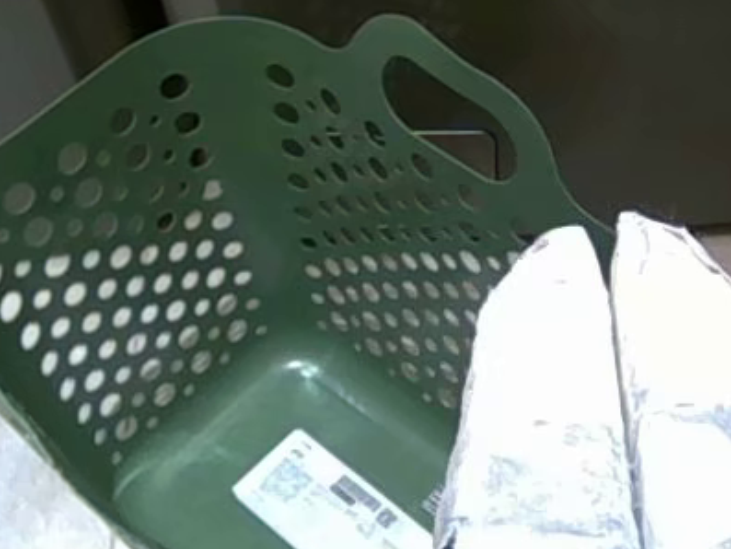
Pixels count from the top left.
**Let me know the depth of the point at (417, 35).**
roughly 62.1cm

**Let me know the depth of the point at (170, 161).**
roughly 76.1cm

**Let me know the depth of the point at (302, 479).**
roughly 86.0cm

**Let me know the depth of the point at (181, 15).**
roughly 80.9cm

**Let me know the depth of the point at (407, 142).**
roughly 68.0cm

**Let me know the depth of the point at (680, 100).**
roughly 82.3cm

